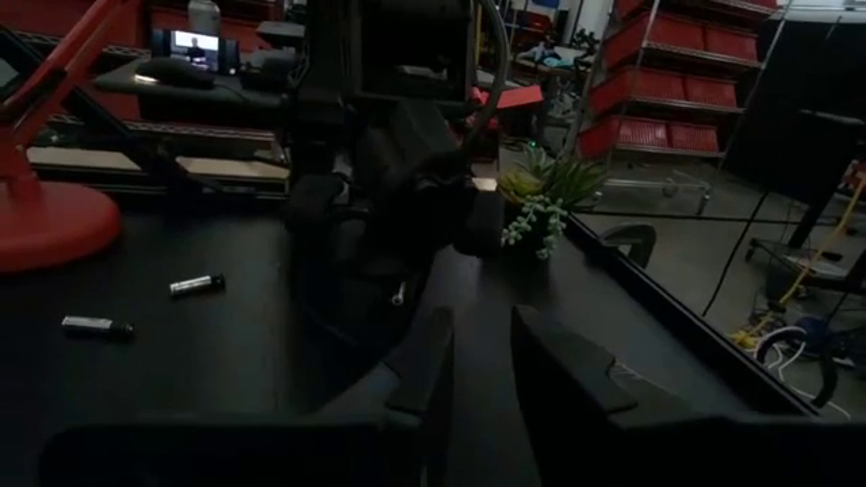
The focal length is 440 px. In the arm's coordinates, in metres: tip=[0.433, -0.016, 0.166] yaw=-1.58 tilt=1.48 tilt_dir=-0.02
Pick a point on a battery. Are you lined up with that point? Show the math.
Battery: pixel (83, 325)
Where the gripper would land if it went straight down: below the picture
Error right in the picture ≈ -0.243 m
Error up in the picture ≈ 0.164 m
Picture right, in the arm's axes = (cos(yaw), sin(yaw)) = (cos(-1.58), sin(-1.58)) = (-0.009, -1.000)
Picture up, in the arm's axes = (-sin(yaw), cos(yaw)) = (1.000, -0.009)
Move = error right × picture right + error up × picture up = -0.243 × (-0.009, -1.000) + 0.164 × (1.000, -0.009) = (0.166, 0.242) m
Target = tip + move = (0.433, -0.016) + (0.166, 0.242) = (0.599, 0.226) m
Distance to move = √(0.166² + 0.242²) = 0.293 m
Lined up (within 0.02 m)? 0.293 ≥ 0.02, so no
